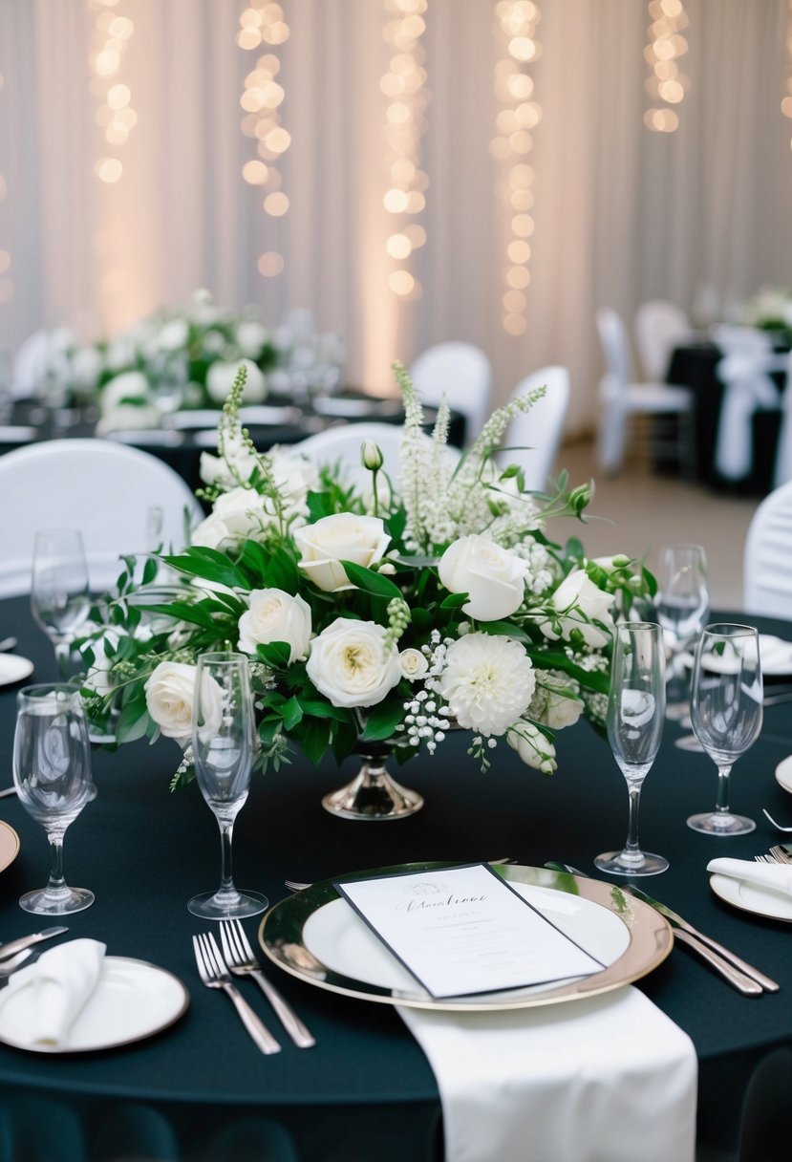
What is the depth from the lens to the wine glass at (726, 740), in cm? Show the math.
Edges: (729, 624), (724, 836)
Actual span parallel to the image plane ≈ 20.0 cm
Span in the image = √((729 - 724)² + (836 - 624)²) = 212 px
Focal length ≈ 1410 px
Distance = focal length × actual span / span in the image = 1410 × 20.0 / 212 = 133.0 cm
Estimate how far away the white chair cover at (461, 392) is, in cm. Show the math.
Edges: (467, 343), (467, 442)
Actual span parallel to the image plane ≈ 36.0 cm
Span in the image = 442 - 343 = 99 px
Distance = focal length × actual span / span in the image = 1410 × 36.0 / 99 = 512.7 cm
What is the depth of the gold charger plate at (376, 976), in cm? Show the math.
Edges: (258, 937), (673, 937)
Actual span parallel to the image plane ≈ 32.6 cm
Span in the image = 673 - 258 = 415 px
Distance = focal length × actual span / span in the image = 1410 × 32.6 / 415 = 110.8 cm
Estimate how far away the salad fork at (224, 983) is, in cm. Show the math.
Edges: (193, 936), (267, 1055)
Actual span parallel to the image plane ≈ 10.7 cm
Span in the image = √((267 - 193)² + (1055 - 936)²) = 140 px
Distance = focal length × actual span / span in the image = 1410 × 10.7 / 140 = 107.8 cm
